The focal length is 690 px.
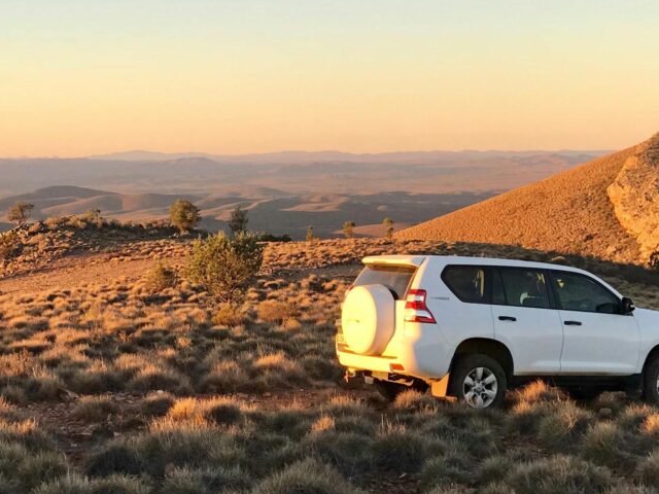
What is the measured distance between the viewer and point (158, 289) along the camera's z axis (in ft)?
85.5

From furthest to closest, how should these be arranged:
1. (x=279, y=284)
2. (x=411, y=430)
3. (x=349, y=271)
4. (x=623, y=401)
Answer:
(x=349, y=271) → (x=279, y=284) → (x=623, y=401) → (x=411, y=430)

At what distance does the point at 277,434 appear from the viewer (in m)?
7.90

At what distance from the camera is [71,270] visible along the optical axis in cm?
3896

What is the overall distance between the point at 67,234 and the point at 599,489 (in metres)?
46.3

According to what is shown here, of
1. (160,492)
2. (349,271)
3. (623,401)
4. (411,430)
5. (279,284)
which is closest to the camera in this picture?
(160,492)

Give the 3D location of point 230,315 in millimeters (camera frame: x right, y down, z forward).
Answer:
(-2465, 1700, 17197)

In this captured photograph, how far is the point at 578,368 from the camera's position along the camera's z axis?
9.37m

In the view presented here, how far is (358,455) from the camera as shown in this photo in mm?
7265

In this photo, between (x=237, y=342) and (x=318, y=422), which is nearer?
(x=318, y=422)

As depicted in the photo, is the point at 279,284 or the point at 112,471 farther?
the point at 279,284

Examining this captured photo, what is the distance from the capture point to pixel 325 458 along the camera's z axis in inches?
278

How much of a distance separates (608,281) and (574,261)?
254 inches

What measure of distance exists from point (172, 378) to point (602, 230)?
6978cm

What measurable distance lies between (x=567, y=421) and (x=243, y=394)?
4939 millimetres

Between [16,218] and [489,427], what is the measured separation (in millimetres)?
58488

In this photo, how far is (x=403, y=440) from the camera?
7.46 metres

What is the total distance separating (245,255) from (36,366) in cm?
937

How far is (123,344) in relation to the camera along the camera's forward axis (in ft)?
46.2

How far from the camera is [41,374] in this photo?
35.5 ft

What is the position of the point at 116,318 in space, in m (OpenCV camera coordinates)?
(-5.37, 1.81, 17.50)

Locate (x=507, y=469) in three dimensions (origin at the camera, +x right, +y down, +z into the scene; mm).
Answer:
(1719, 2158, 6756)

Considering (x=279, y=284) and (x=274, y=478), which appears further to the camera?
(x=279, y=284)
